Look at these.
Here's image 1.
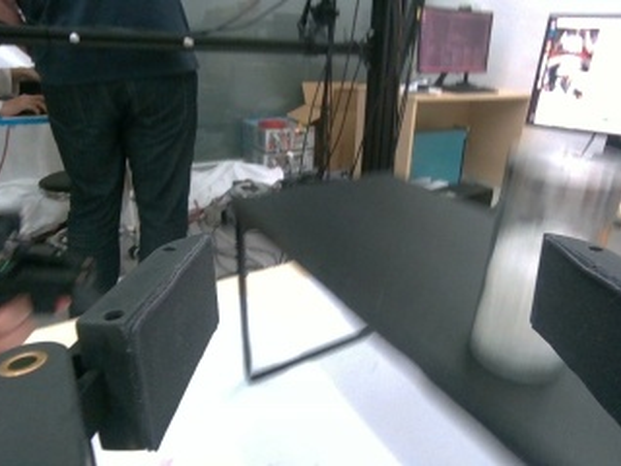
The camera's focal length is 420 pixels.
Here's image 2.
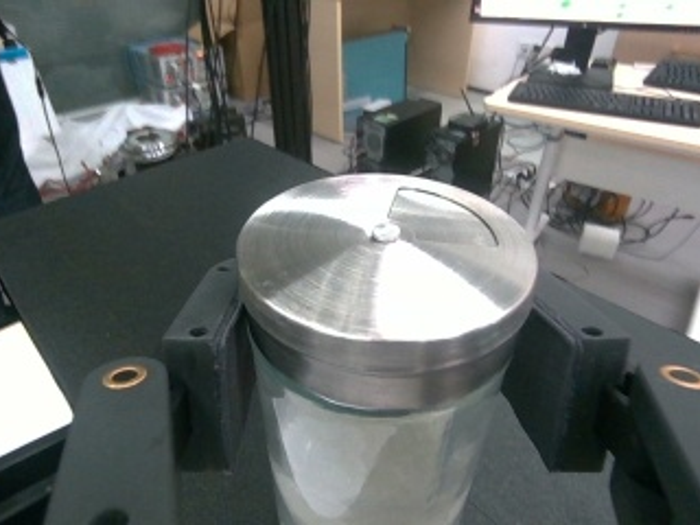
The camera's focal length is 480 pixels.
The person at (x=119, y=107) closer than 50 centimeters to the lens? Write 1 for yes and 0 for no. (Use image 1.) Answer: 0
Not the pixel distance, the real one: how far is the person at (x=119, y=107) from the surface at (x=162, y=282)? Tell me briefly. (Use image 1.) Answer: approx 118.2 centimeters
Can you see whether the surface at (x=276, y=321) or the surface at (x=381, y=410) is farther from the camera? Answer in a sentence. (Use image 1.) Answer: The surface at (x=276, y=321) is farther.
